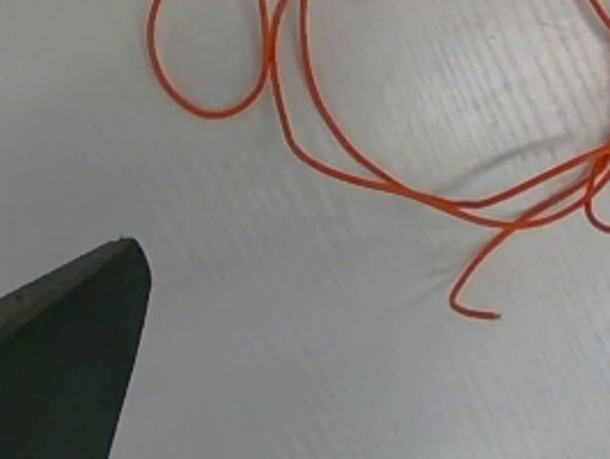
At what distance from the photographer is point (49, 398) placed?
119mm

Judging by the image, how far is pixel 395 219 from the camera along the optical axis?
257mm

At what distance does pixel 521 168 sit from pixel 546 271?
0.031 m

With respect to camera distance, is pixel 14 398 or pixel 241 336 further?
pixel 241 336

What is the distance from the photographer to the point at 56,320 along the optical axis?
4.72 inches

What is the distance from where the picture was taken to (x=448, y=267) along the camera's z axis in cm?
25.8

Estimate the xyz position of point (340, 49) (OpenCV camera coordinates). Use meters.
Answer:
(0.008, -0.050, 0.252)

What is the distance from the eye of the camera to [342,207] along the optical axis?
25.7 cm

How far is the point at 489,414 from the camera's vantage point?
0.861ft

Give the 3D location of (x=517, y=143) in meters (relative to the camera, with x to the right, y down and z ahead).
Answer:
(0.059, -0.024, 0.253)

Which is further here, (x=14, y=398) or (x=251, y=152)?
(x=251, y=152)

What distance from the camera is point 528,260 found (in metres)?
0.256

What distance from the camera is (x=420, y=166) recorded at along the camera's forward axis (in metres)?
0.255

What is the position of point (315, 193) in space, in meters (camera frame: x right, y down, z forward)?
(0.001, -0.010, 0.257)

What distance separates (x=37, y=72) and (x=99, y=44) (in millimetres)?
19

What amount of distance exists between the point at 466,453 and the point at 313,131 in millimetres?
103

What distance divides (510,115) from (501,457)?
0.327ft

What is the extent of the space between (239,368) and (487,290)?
0.074m

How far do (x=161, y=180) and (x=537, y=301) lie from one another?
0.113 m

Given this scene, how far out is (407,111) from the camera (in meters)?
0.253
